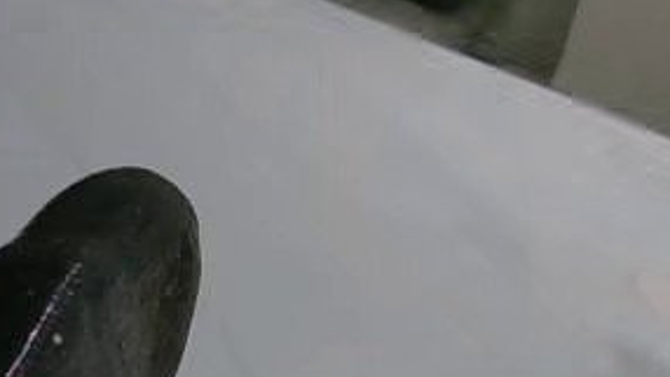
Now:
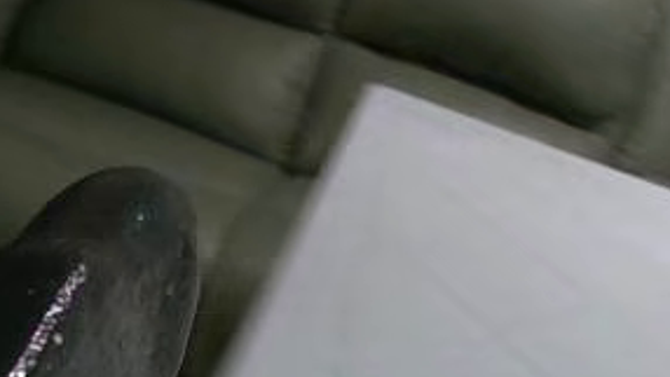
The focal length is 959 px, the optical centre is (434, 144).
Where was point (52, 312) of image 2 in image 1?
on the gripper
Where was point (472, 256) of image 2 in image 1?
[185, 110]
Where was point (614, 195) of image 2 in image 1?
[417, 65]
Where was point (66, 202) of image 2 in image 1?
on the gripper
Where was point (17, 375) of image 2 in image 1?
on the gripper
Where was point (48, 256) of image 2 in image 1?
on the gripper
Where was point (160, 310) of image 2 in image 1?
on the gripper
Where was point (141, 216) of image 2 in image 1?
on the gripper
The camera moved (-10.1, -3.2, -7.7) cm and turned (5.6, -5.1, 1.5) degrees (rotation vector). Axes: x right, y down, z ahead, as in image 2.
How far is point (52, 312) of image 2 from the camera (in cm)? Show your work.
Same point in image 1: it moves with the camera, so can't triangulate
Estimated depth ≈ 6.9 cm
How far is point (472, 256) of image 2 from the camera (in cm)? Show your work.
Same point in image 1: (185, 110)
Lens distortion: small
With the camera's turn undone = (185, 110) rotated by (-5.6, 5.1, -1.5) degrees = (274, 209)
Disparity in x = 274 − 472 = -198 px
Pixels from centre = 274 − 434 = -160 px
Depth = (focal length × move right − pixels from centre × move ahead) ÷ disparity = (959 × (-10.1) − (-160) × (-7.7)) ÷ (-198) = (-9685.9 − 1232) ÷ (-198) = -10917.9 ÷ (-198) = 55.1 cm
